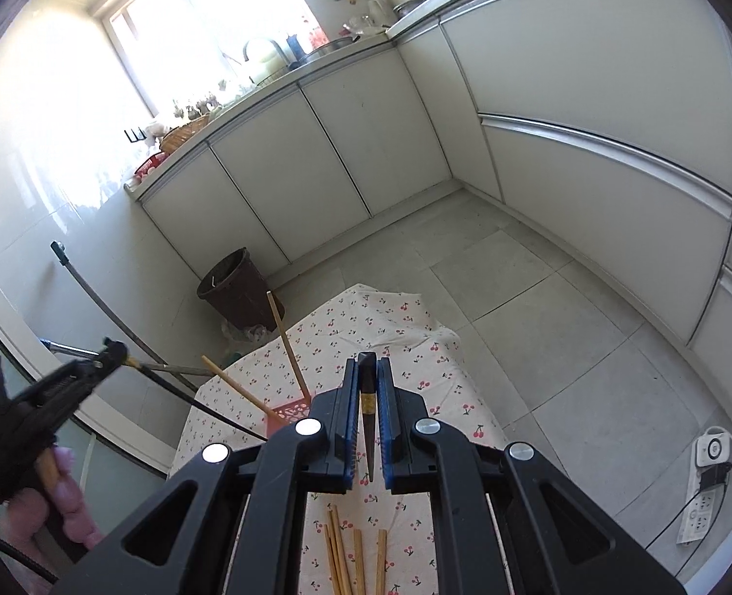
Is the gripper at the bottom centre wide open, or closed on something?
It is closed on a slim, dark stick with a gold-coloured band.

Would the surface at <172, 244> be farther from the viewpoint than the surface at <594, 280>?
yes

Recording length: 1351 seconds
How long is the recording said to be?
1351 seconds

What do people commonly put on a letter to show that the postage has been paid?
A postage stamp

Estimate how far the cherry-print cloth near <397, 334> lies from the surface at <365, 149> in the physical scene. Answer in m. Round it. Answer in a sentence.
I'd say 0.87 m.

How much distance separates the camera from the cherry-print cloth near <397, 334> in m? Round it. Answer in a sentence.
That's 0.47 m.

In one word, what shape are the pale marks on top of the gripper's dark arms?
Round

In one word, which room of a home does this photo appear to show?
Kitchen

